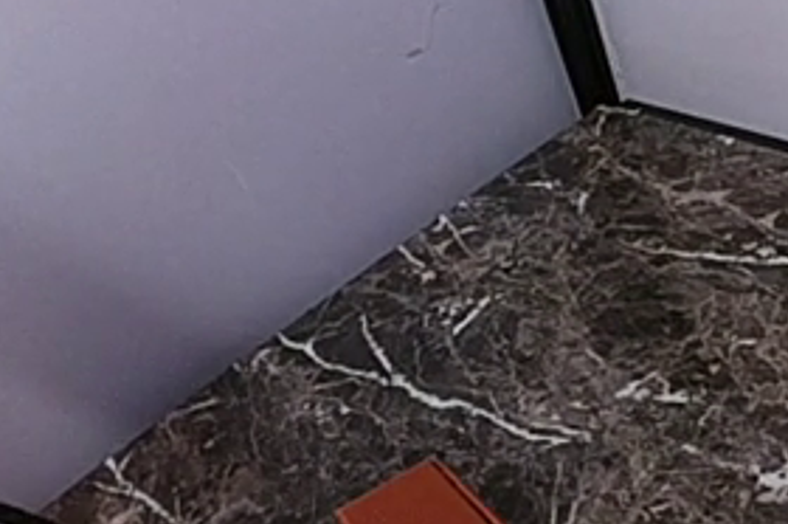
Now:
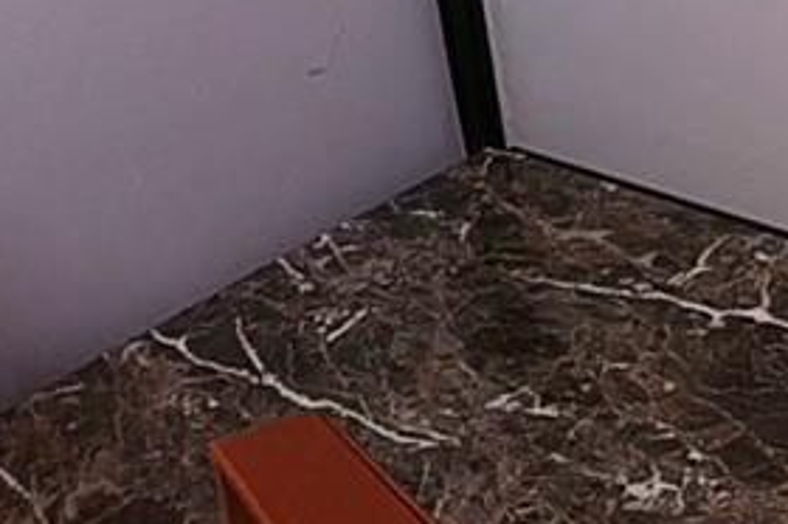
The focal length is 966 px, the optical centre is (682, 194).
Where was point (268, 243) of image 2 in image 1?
[389, 227]
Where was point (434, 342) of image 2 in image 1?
[560, 328]
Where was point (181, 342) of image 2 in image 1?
[309, 345]
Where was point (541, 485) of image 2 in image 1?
[674, 480]
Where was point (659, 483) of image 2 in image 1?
out of view
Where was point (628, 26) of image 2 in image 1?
out of view
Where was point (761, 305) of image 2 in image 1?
out of view
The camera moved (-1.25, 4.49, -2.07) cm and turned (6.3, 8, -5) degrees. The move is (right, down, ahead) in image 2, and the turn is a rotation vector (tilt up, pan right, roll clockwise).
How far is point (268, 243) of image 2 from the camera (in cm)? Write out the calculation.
Same point in image 1: (389, 227)
Lens distortion: too large to triangulate
Depth by eye ≈ 76.2 cm
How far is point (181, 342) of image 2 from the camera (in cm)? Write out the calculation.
Same point in image 1: (309, 345)
Lens distortion: too large to triangulate
Depth by eye ≈ 61.7 cm
